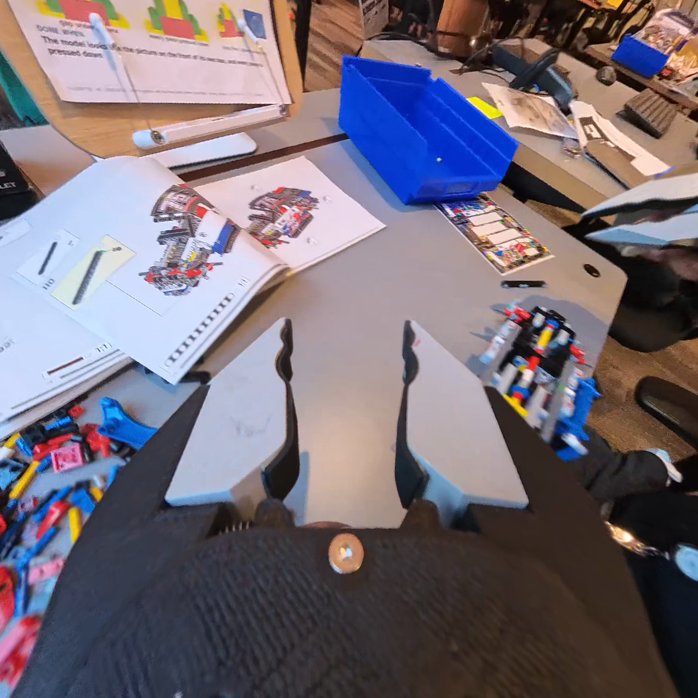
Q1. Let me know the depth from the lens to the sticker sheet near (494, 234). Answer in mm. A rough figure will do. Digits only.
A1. 531

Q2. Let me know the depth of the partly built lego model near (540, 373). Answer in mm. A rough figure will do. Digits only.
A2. 295

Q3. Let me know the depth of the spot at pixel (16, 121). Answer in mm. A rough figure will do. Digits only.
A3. 1240

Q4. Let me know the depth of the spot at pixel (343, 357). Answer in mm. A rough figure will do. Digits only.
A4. 321

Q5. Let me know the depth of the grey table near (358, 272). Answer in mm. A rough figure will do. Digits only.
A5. 396

